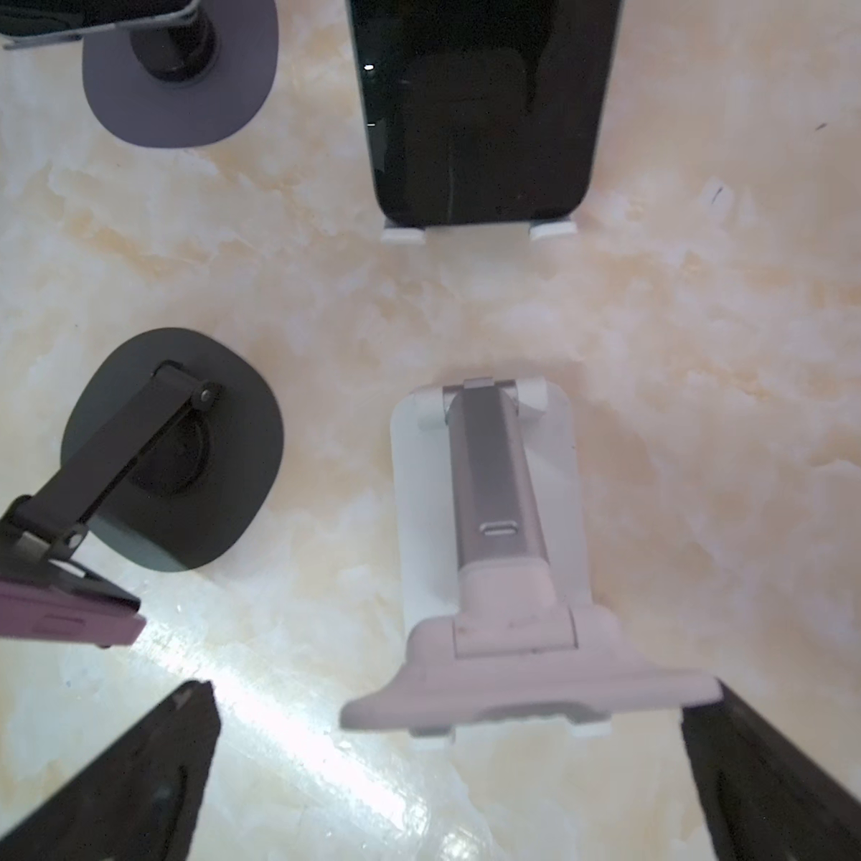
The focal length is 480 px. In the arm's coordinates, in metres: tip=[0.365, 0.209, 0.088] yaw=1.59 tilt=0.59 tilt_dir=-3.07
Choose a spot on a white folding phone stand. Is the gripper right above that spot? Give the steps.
White folding phone stand: at (514, 643)
Where the gripper would land: (446, 708)
Offset right in the picture ≈ 0.014 m
Offset up in the picture ≈ 0.011 m
Picture right, in the arm's axes = (cos(yaw), sin(yaw)) = (cos(1.59), sin(1.59)) = (-0.019, 1.000)
Picture up, in the arm's axes = (-sin(yaw), cos(yaw)) = (-1.000, -0.019)
Move = offset right · picture right + offset up · picture up = 0.014 · (-0.019, 1.000) + 0.011 · (-1.000, -0.019) = (-0.011, 0.014) m
Goal = tip + move = (0.365, 0.209) + (-0.011, 0.014) = (0.354, 0.223) m
Length of the move = √((-0.011)² + 0.014²) = 0.018 m
Lined up (within 0.02 m)? 0.018 < 0.02, so yes
